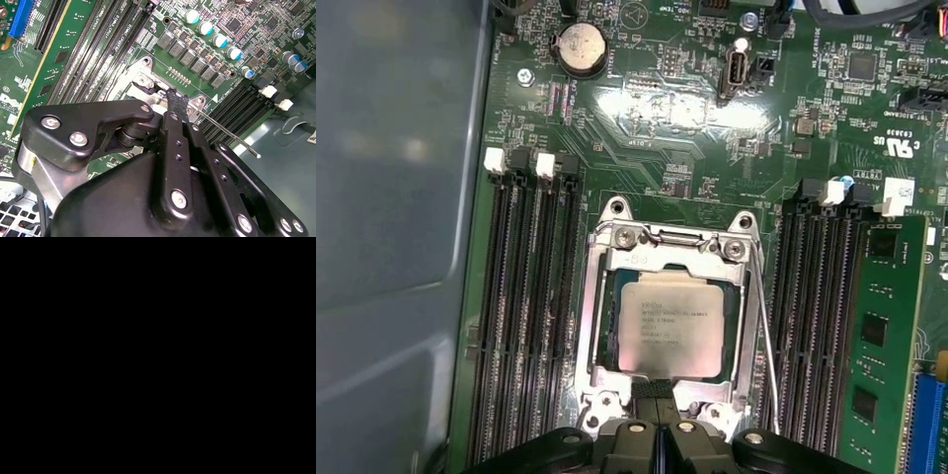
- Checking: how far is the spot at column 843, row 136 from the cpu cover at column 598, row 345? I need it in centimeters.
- 14.0 centimeters
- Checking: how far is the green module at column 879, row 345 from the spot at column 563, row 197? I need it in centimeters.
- 13.9 centimeters
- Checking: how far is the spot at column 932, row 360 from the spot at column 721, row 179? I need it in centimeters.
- 12.2 centimeters
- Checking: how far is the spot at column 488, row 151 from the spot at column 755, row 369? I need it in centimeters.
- 14.3 centimeters
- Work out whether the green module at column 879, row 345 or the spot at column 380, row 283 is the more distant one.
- The green module at column 879, row 345
